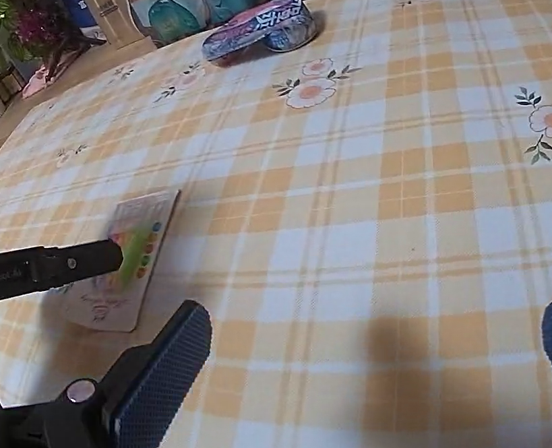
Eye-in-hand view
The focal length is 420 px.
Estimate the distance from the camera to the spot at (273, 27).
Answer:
14.5 inches.
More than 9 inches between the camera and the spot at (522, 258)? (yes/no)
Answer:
No.
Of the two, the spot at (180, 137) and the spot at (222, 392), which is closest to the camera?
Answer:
The spot at (222, 392).
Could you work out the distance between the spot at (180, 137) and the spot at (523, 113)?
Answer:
10.4 inches.
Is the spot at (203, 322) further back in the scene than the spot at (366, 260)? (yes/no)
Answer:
No.
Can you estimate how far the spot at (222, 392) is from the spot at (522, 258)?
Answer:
5.9 inches.
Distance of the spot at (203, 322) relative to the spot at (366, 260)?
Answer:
4.0 inches.
